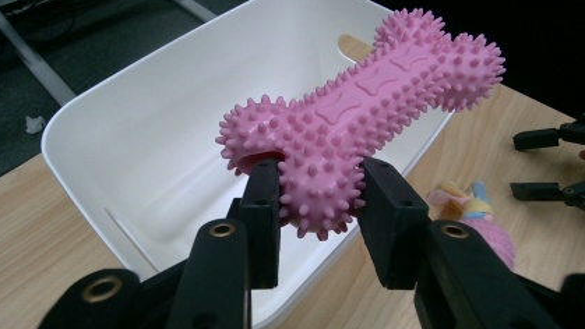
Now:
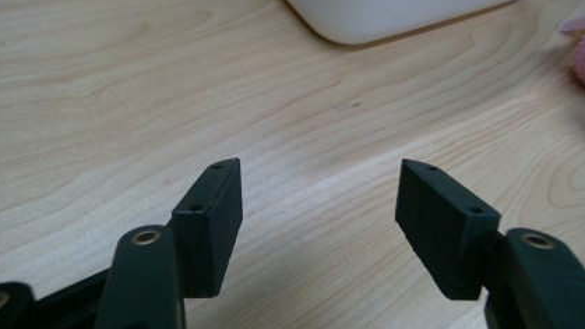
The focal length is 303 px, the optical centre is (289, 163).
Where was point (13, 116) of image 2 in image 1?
out of view
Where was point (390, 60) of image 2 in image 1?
[302, 318]
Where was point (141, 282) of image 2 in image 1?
on the gripper
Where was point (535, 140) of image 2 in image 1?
out of view
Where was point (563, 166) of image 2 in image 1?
out of view
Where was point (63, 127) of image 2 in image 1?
out of view
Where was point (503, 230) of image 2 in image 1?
on the gripper
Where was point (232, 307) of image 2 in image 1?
out of view
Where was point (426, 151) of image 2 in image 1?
out of view
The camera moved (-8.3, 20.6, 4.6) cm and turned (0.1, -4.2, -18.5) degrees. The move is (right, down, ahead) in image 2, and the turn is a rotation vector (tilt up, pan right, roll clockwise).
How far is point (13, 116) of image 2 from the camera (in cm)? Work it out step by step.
In image 1: out of view, so can't triangulate
Depth by eye ≈ 15.1 cm
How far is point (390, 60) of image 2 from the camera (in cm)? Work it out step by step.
In image 1: (302, 318)
Lens distortion: small
Without the rotation = (302, 318) rotated by (-0.1, 4.2, 18.5) degrees = (274, 318)
Disparity in y = 318 − 60 = 258 px
Pixels from centre = 318 − 163 = 155 px
Depth = (focal length × move down − pixels from centre × move ahead) ÷ disparity = (303 × 20.6 − 155 × 4.6) ÷ 258 = (6241.8 − 713) ÷ 258 = 5528.8 ÷ 258 = 21.4 cm
